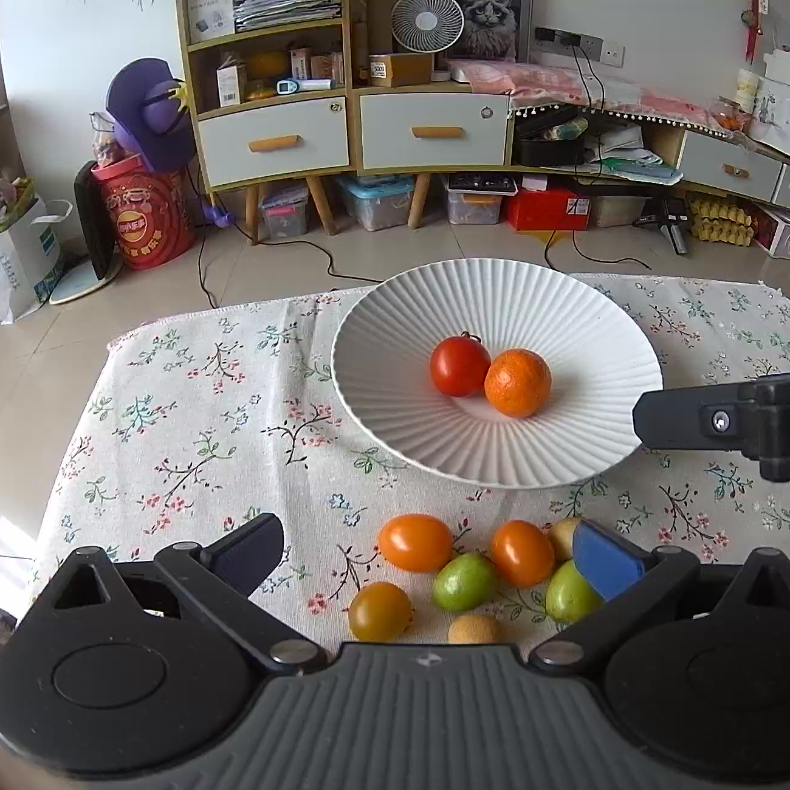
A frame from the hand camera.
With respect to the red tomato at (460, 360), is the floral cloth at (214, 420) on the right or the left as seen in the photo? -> left
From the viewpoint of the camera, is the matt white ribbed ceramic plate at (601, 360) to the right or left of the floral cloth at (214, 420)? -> right
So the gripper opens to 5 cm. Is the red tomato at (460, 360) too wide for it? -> No
